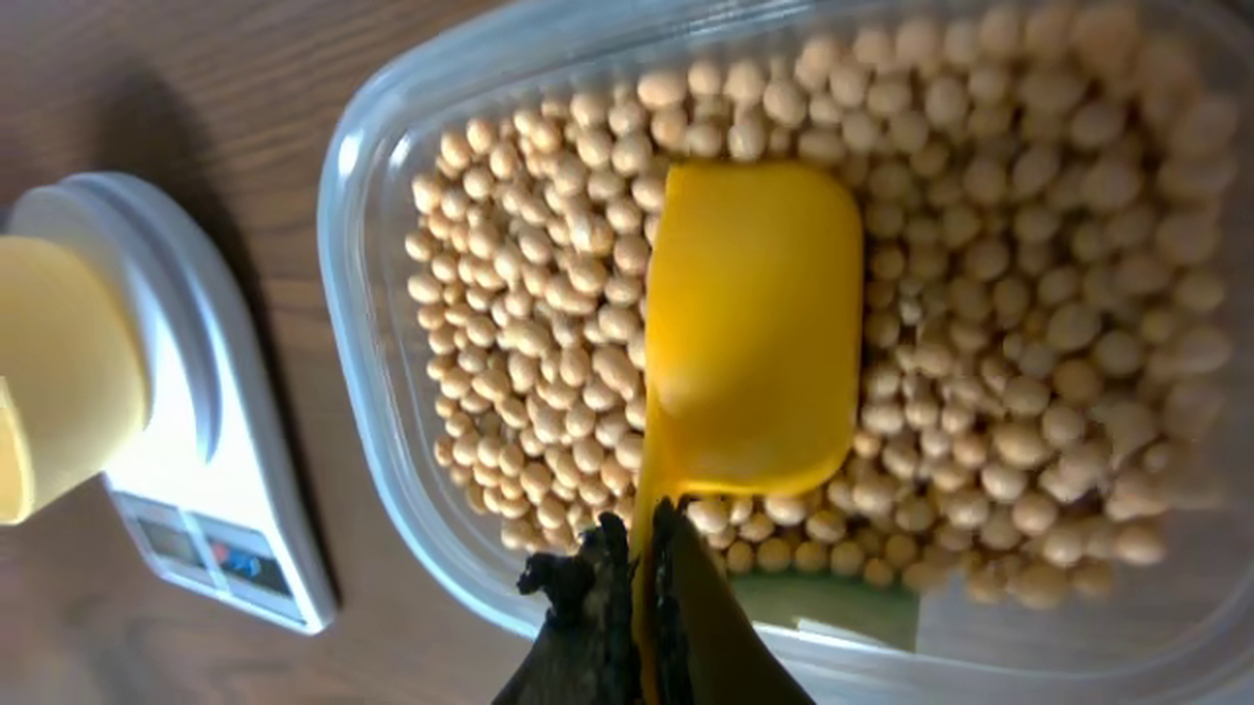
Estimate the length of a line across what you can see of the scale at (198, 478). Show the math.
Actual size: about 21.9 cm
Opposite edges: (93, 175), (258, 615)
Size in pixels = sqrt((258 - 93)^2 + (615 - 175)^2) = 470 px
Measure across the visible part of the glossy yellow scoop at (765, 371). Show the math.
Actual size: about 3.4 cm
Opposite edges: (647, 364), (856, 378)
Size in pixels = sqrt((856 - 647)^2 + (378 - 364)^2) = 209 px
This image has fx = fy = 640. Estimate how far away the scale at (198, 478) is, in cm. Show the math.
Depth = focal length * actual size / size in pixels = 640 * 21.9 / 470 = 29.8 cm
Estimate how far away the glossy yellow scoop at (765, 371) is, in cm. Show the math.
Depth = focal length * actual size / size in pixels = 640 * 3.4 / 209 = 10.4 cm
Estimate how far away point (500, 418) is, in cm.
14.1
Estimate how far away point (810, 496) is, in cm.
11.5
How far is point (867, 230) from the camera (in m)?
0.104
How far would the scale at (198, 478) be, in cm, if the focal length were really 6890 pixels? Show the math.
Depth = focal length * actual size / size in pixels = 6890 * 21.9 / 470 = 321.0 cm
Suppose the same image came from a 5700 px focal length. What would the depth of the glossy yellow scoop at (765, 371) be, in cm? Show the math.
Depth = focal length * actual size / size in pixels = 5700 * 3.4 / 209 = 92.7 cm
